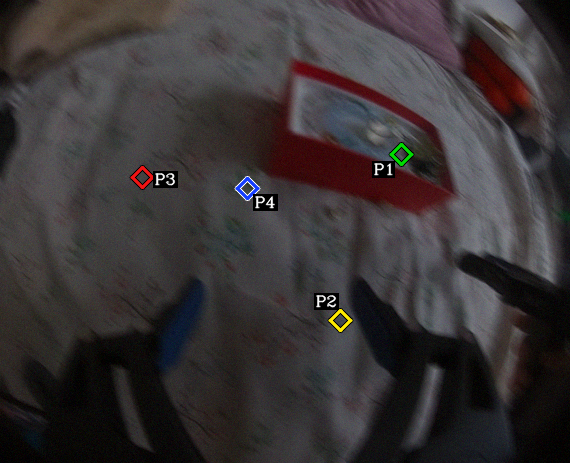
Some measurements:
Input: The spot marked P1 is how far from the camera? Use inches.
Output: 7.1 inches.
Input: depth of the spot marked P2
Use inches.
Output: 6.2 inches.
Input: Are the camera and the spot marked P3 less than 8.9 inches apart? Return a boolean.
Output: True
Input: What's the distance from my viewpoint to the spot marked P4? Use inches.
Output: 6.5 inches.
